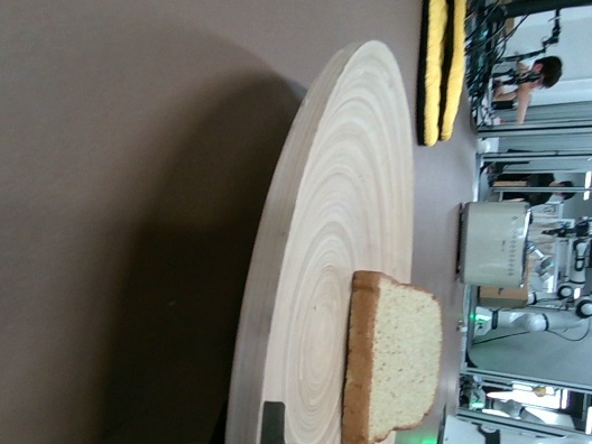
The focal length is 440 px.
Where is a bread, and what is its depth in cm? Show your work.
Position in the image: (394, 364)
Edge pixels: (386, 438), (399, 283)
Size in the image = sqrt((399 - 386)^2 + (438 - 283)^2) = 156 px
True size ≈ 10.5 cm
Distance = focal length * true size / size in the image = 440 * 10.5 / 156 = 29.6 cm
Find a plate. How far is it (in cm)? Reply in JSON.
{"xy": [332, 237], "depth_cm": 23.3}
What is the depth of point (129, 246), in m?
0.138
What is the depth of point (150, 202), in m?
0.146
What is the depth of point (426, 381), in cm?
34.8
